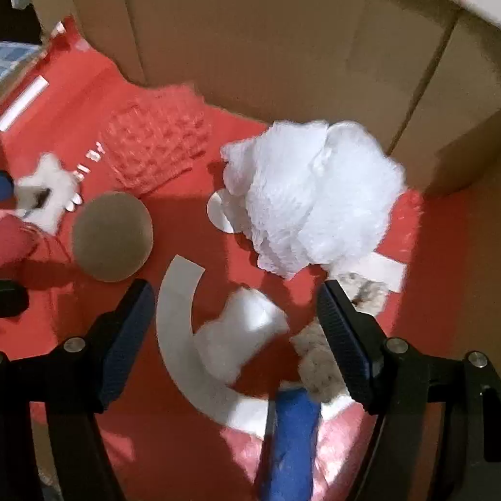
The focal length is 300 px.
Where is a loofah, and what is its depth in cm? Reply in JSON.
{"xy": [314, 209], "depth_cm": 13.1}
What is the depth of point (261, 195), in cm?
13.7
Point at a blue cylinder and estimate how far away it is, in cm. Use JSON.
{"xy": [290, 447], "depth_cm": 11.0}
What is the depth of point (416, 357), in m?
0.064
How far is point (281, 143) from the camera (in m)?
0.132
